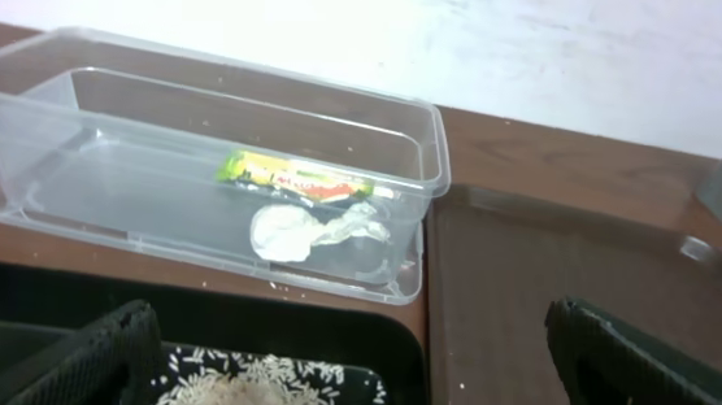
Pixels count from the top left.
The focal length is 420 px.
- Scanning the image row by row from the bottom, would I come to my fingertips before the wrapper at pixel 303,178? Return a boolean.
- true
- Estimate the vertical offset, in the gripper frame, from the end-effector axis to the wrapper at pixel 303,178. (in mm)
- down 46 millimetres
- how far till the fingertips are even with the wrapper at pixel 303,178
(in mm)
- 161 millimetres
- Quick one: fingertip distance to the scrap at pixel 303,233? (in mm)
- 205 millimetres
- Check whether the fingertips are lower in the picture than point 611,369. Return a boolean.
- false
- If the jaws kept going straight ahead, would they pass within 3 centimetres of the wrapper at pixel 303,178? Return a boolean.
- false
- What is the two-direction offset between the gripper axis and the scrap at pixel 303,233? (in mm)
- left 34 millimetres / down 97 millimetres
